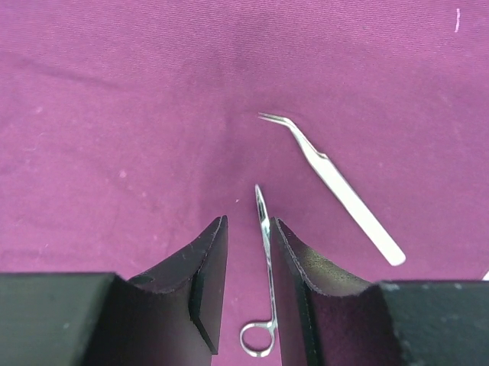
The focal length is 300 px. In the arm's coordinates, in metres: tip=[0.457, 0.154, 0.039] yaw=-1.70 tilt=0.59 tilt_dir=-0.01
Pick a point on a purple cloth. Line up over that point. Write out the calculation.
Purple cloth: at (134, 140)
Going straight down, the gripper lands at: (251, 207)
Error right in the picture ~ -0.063 m
Error up in the picture ~ 0.038 m
Picture right, in the arm's axes = (cos(yaw), sin(yaw)) = (cos(-1.70), sin(-1.70)) = (-0.129, -0.992)
Picture up, in the arm's axes = (-sin(yaw), cos(yaw)) = (0.992, -0.129)
Move = error right * picture right + error up * picture up = -0.063 * (-0.129, -0.992) + 0.038 * (0.992, -0.129) = (0.046, 0.058) m
Goal = tip + move = (0.457, 0.154) + (0.046, 0.058) = (0.503, 0.212) m
Length of the move = sqrt(0.046**2 + 0.058**2) = 0.074 m
Lined up before moving (within 0.02 m)? 0.074 >= 0.02, so no
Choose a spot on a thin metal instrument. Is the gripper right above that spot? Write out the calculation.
Thin metal instrument: at (319, 162)
Going straight down, the gripper lands at: (251, 207)
Error right in the picture ~ 0.036 m
Error up in the picture ~ 0.028 m
Picture right, in the arm's axes = (cos(yaw), sin(yaw)) = (cos(-1.70), sin(-1.70)) = (-0.129, -0.992)
Picture up, in the arm's axes = (-sin(yaw), cos(yaw)) = (0.992, -0.129)
Move = error right * picture right + error up * picture up = 0.036 * (-0.129, -0.992) + 0.028 * (0.992, -0.129) = (0.023, -0.039) m
Goal = tip + move = (0.457, 0.154) + (0.023, -0.039) = (0.480, 0.115) m
Length of the move = sqrt(0.023**2 + (-0.039)**2) = 0.045 m
Lined up (within 0.02 m)? 0.045 >= 0.02, so no
